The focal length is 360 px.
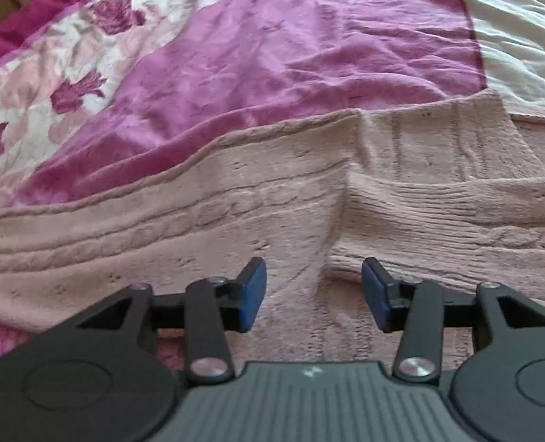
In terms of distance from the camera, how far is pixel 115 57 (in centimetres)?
44.6

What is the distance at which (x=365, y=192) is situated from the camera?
8.30 inches

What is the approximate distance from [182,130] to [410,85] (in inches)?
8.44

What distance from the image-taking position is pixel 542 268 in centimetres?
15.3

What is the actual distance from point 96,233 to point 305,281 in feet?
0.517

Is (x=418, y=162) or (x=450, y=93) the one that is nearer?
(x=418, y=162)

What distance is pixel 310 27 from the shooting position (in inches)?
15.52

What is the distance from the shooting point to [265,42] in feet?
1.229

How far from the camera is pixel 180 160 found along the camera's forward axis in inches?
10.74

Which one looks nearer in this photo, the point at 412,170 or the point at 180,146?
the point at 412,170

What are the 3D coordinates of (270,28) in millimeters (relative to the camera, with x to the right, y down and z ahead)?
(-8, -242, 403)

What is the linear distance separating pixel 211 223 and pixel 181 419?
179 millimetres

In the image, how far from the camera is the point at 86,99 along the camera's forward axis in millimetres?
382

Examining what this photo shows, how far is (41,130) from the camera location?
35.3cm

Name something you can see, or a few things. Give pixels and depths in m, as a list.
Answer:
- pink knitted sweater [475,215]: 0.189 m

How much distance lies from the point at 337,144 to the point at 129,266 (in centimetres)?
16.8

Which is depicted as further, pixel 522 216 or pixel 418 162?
pixel 418 162

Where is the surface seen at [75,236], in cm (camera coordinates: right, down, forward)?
(-15.2, 1.5, 24.2)
